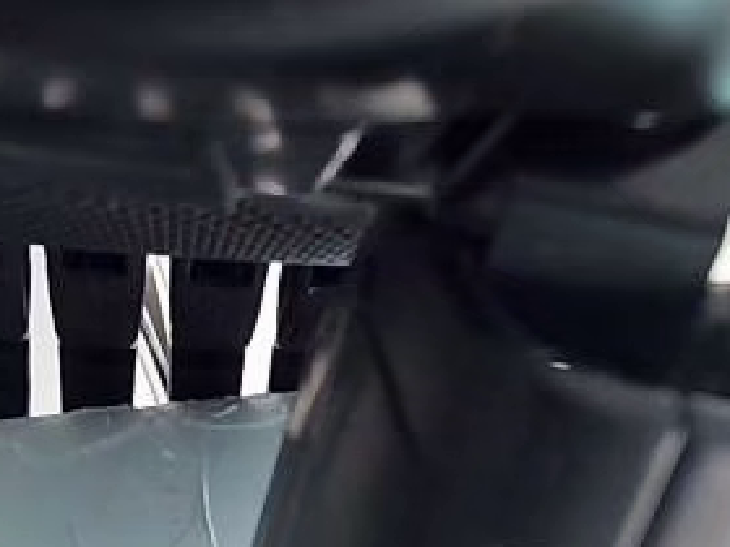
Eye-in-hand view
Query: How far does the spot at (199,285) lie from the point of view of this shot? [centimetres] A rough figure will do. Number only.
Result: 13
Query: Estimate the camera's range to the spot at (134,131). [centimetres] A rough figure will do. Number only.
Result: 6
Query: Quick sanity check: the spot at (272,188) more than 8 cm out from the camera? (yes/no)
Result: No.
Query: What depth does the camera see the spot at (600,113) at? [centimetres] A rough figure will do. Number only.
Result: 6
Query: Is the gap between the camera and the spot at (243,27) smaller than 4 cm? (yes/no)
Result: No.
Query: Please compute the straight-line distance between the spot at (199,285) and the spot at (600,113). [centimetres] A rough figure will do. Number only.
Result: 8
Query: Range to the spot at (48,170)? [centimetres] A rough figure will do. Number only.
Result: 6
